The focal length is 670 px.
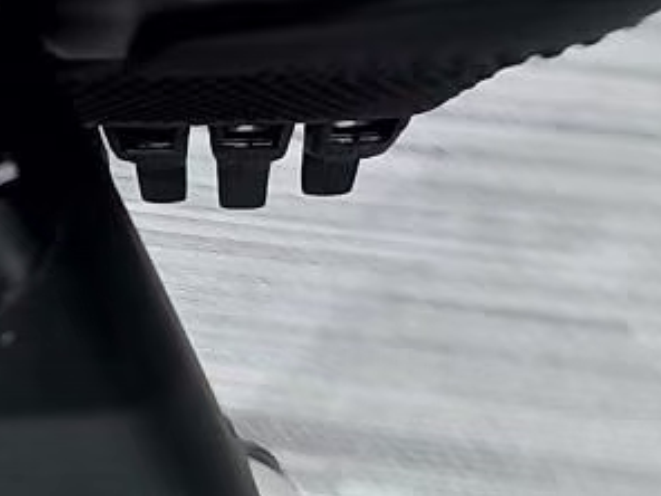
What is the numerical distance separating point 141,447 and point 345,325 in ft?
1.917

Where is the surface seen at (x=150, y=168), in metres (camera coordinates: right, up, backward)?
(-0.038, 0.017, -0.139)

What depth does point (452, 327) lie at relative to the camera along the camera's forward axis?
25.75 inches

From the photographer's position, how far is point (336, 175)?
15.3 centimetres

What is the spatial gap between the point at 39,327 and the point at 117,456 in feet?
0.053

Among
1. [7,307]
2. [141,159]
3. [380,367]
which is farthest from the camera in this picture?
[380,367]

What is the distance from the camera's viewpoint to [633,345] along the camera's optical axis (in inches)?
26.33

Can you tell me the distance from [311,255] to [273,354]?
0.100 metres

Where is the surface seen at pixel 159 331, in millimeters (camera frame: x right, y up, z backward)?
(-17, -8, -66)

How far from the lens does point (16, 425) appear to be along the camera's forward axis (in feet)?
0.180

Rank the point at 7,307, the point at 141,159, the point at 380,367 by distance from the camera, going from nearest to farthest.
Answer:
the point at 7,307
the point at 141,159
the point at 380,367

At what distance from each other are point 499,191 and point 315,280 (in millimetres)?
188

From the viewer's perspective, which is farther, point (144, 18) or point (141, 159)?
point (141, 159)

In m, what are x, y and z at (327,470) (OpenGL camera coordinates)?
(-0.002, -0.205, -0.615)

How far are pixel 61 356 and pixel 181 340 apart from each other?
0.074 feet

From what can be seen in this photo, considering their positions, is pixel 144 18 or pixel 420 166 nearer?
pixel 144 18

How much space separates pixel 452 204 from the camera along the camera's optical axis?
676 mm

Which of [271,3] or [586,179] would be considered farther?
[586,179]

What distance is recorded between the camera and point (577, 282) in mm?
675

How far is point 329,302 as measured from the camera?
0.645m

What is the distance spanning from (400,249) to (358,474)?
0.215 metres

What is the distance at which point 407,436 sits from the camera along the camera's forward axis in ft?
2.067

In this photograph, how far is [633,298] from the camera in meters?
0.678
